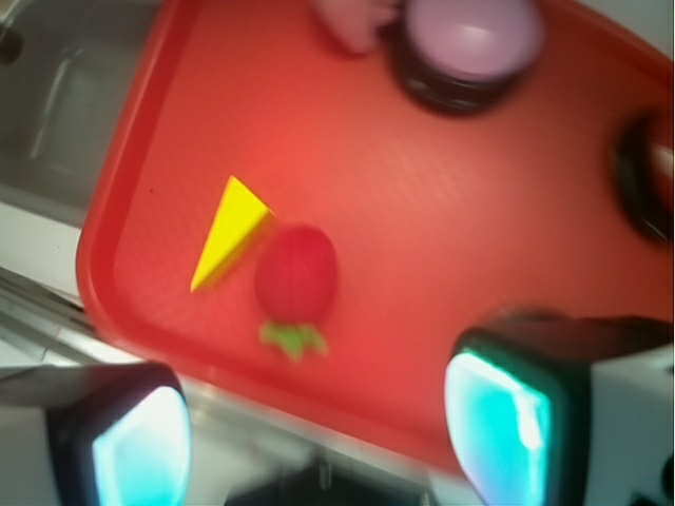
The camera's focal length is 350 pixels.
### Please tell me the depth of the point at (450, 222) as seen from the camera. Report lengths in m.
0.204 m

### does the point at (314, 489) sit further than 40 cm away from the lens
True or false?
false

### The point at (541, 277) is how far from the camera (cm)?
19.9 cm

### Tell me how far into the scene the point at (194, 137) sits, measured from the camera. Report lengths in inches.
8.5 in

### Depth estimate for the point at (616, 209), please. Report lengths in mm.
198 mm

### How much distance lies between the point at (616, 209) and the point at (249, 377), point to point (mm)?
244 mm

